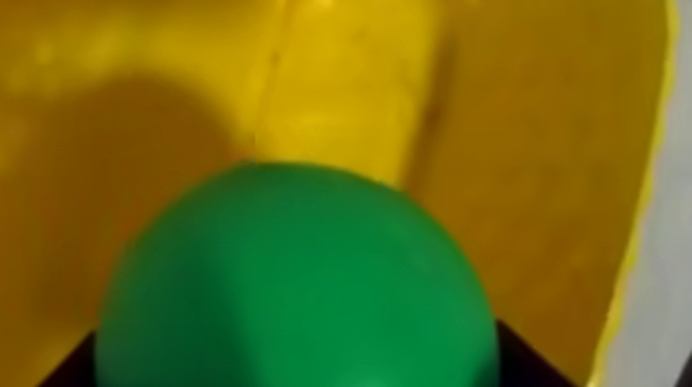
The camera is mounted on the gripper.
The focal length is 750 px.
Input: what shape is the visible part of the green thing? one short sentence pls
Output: The visible part is a smooth, rounded dome.
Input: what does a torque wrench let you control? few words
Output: How tightly a fastener is turned
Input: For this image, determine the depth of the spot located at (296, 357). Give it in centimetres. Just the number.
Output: 9.7
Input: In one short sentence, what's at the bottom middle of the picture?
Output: It's a smooth, rounded green object, partly cut off by the bottom edge.
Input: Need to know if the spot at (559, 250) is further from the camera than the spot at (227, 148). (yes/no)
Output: No
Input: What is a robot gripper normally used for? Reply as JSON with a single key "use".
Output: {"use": "grasping and holding objects"}
